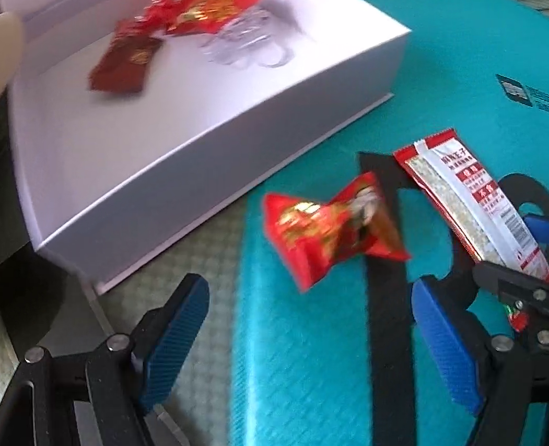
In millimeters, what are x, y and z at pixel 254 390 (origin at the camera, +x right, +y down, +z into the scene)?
(-11, 78, 134)

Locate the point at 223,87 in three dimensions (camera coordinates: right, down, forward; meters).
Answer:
(-0.036, -0.091, 0.202)

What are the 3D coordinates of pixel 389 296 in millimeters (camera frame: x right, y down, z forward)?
(57, 38, 152)

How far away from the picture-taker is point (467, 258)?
0.524 ft

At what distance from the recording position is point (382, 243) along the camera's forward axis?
0.449 ft

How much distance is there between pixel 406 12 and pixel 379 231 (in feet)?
0.903

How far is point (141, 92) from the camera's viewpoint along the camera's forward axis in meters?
0.200

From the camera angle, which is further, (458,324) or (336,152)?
(336,152)

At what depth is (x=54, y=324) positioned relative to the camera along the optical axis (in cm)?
13.7

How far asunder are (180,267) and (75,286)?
0.202 feet

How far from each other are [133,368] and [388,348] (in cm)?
11.7

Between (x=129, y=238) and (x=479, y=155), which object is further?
(x=479, y=155)

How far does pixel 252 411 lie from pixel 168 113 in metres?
0.179

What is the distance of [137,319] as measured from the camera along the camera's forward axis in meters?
0.147

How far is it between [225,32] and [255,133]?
12.3 cm

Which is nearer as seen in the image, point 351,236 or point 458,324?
point 458,324

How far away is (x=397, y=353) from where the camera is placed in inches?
5.50

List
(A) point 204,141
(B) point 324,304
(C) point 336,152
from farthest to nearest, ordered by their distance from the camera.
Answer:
(C) point 336,152, (B) point 324,304, (A) point 204,141

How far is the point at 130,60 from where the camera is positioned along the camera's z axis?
0.654ft

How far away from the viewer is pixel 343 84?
5.96 inches

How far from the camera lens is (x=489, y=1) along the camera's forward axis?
0.317 meters

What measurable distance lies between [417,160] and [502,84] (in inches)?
6.84

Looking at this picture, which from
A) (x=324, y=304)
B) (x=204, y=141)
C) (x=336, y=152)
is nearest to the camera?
(x=204, y=141)
